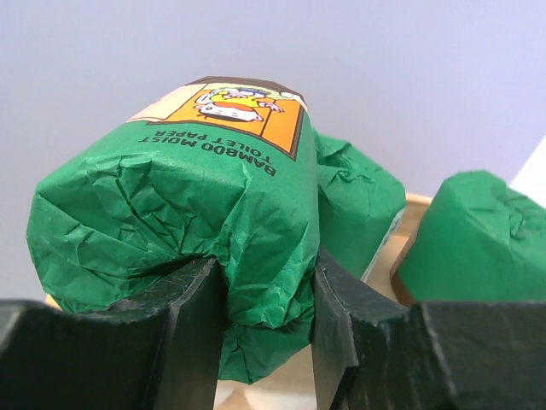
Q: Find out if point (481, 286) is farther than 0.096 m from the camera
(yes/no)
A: yes
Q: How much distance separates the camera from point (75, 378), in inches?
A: 1.7 in
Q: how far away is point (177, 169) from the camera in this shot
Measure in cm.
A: 9.7 cm
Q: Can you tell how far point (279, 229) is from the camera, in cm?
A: 10.3 cm
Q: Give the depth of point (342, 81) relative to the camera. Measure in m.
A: 0.396 m
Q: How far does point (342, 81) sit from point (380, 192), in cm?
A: 23.4 cm
